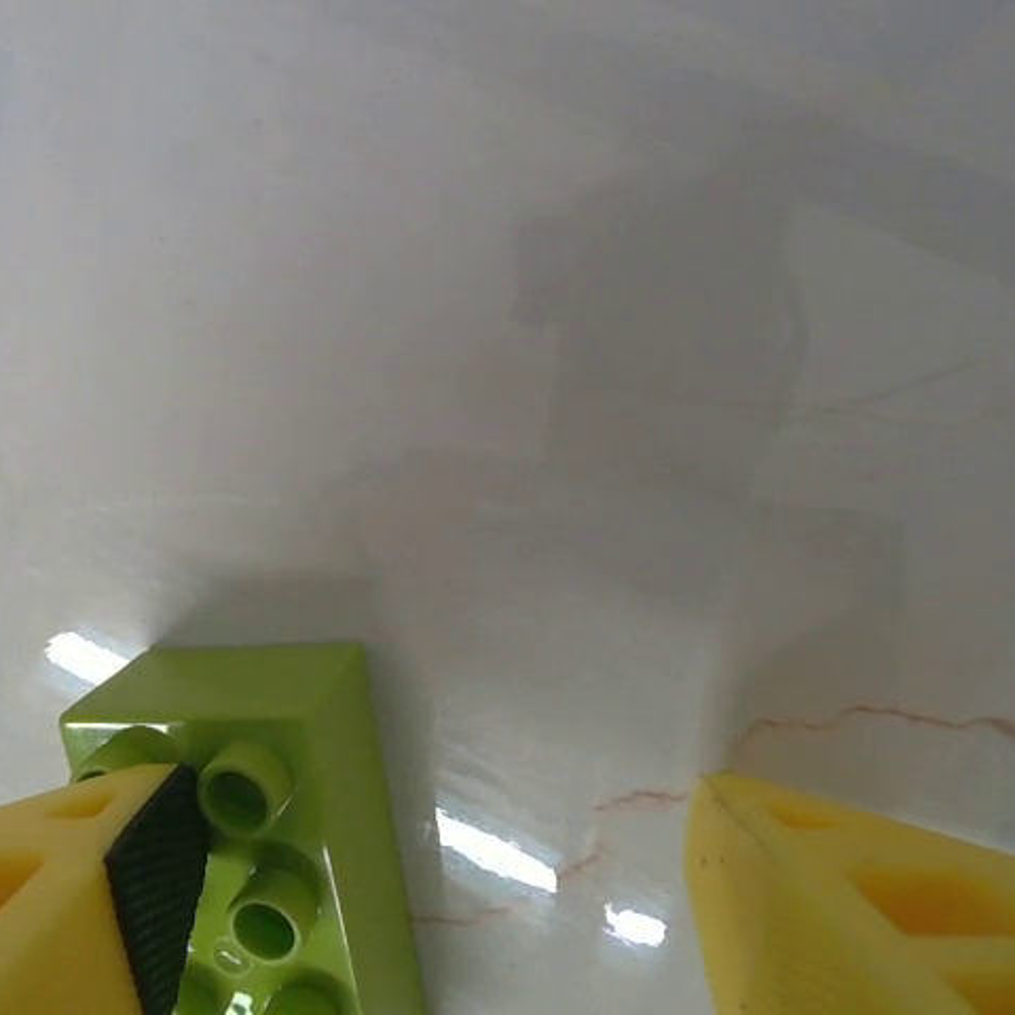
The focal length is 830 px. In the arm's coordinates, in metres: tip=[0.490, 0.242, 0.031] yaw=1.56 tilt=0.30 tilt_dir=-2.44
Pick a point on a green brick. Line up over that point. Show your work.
Green brick: pixel (267, 827)
Where the gripper would land: (459, 753)
Gap right in the picture: about -0.016 m
Gap up in the picture: about 0.003 m
Picture right, in the arm's axes = (cos(yaw), sin(yaw)) = (cos(1.56), sin(1.56)) = (0.011, 1.000)
Picture up, in the arm's axes = (-sin(yaw), cos(yaw)) = (-1.000, 0.011)
Move = gap right * picture right + gap up * picture up = -0.016 * (0.011, 1.000) + 0.003 * (-1.000, 0.011) = (-0.003, -0.016) m
Goal = tip + move = (0.490, 0.242) + (-0.003, -0.016) = (0.487, 0.226) m
Length of the move = sqrt((-0.003)^2 + (-0.016)^2) = 0.016 m
Lined up before the move (within 0.02 m)? 0.016 < 0.02, so yes
